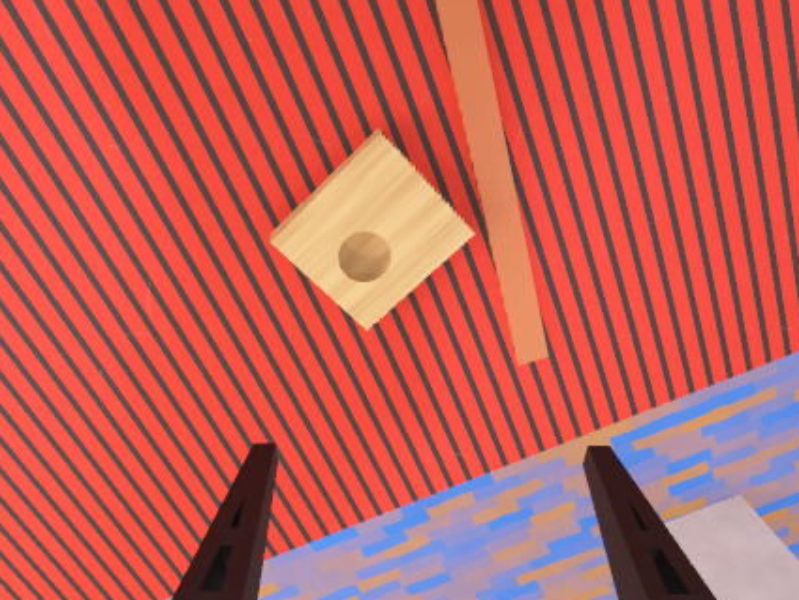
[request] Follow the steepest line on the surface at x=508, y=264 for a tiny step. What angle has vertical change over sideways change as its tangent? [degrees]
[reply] 1
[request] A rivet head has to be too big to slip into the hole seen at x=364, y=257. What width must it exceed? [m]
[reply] 0.024
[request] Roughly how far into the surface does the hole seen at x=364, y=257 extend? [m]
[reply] 0.009
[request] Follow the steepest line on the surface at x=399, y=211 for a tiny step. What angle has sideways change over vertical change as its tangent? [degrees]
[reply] 90
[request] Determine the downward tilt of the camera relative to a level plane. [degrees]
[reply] 66
